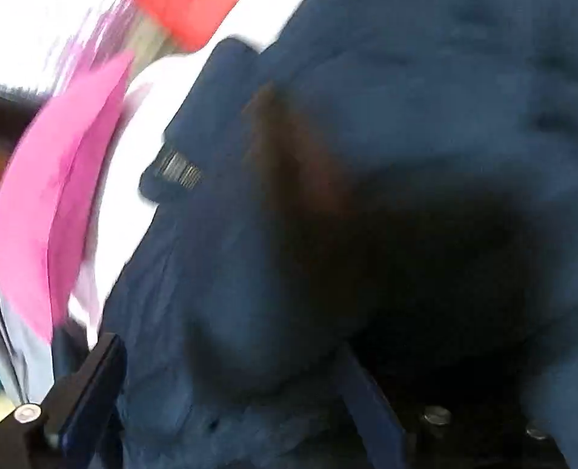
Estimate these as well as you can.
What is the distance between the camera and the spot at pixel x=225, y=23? roughly 0.409 metres
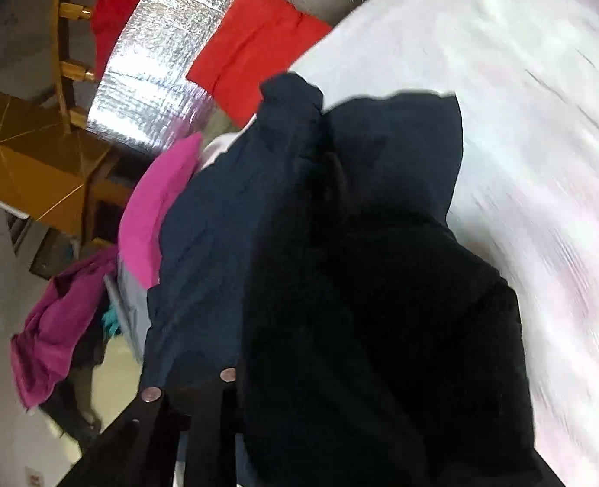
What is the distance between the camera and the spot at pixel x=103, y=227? roughly 0.930 metres
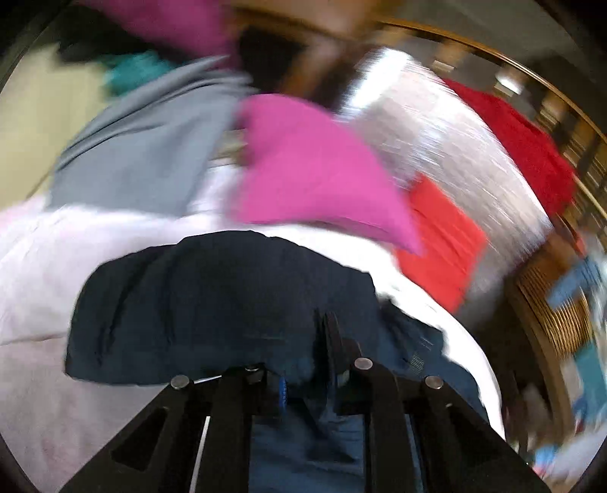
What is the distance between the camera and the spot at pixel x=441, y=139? roughly 0.626 metres
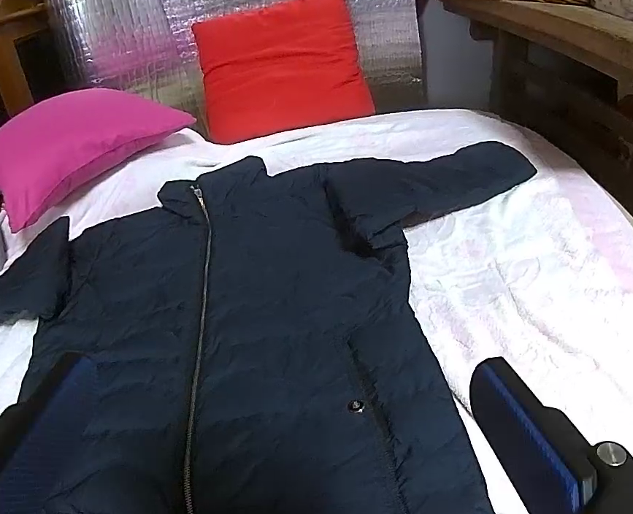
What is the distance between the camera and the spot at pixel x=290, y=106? roughly 0.981 metres
